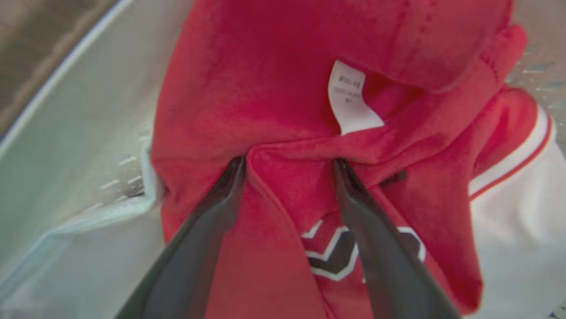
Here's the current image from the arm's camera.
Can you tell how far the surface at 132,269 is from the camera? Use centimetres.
10.7
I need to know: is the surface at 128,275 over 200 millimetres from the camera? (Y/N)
N.
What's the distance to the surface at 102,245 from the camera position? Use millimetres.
95
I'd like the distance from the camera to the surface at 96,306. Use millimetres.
97
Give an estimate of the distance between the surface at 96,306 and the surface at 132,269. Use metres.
0.021
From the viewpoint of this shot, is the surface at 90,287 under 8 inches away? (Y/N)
Y.
